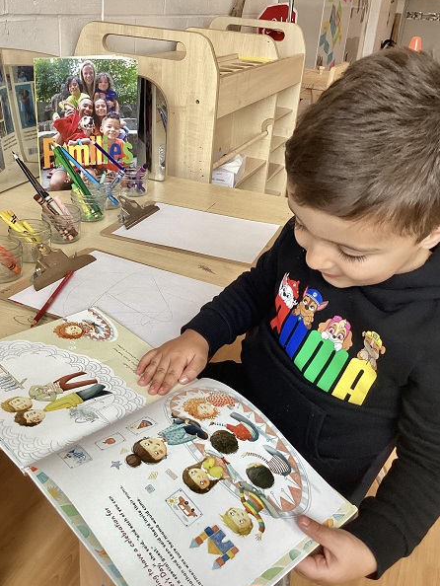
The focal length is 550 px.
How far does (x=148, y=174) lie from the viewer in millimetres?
1290

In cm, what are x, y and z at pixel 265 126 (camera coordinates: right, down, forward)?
(16, -59, 194)

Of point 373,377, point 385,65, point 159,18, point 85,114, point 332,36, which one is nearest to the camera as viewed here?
point 385,65

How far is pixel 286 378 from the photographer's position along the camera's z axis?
75 cm

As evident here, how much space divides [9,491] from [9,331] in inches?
30.5

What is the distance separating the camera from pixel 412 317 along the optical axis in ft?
2.10

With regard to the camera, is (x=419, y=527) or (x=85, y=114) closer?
(x=419, y=527)

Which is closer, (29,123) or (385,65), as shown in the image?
(385,65)

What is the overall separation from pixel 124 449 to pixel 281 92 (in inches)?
73.3

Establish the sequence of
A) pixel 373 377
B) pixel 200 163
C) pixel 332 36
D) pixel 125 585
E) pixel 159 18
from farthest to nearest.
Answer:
pixel 332 36, pixel 159 18, pixel 200 163, pixel 373 377, pixel 125 585

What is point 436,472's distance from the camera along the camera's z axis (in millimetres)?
618

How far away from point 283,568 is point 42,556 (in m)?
0.86

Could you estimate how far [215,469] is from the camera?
563mm

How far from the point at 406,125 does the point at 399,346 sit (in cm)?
25

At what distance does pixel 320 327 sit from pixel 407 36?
18.0 ft

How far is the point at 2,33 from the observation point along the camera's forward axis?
1103 millimetres

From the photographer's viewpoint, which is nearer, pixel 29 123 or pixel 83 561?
pixel 83 561

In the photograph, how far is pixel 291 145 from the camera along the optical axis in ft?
1.91

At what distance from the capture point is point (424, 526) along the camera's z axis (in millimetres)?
606

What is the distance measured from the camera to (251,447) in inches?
23.6

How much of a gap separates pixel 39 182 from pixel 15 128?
0.37 ft

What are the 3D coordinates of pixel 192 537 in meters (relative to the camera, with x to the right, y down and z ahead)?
(-0.02, 0.22, 0.50)

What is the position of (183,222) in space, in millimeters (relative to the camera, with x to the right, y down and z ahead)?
(-70, -136, 1062)
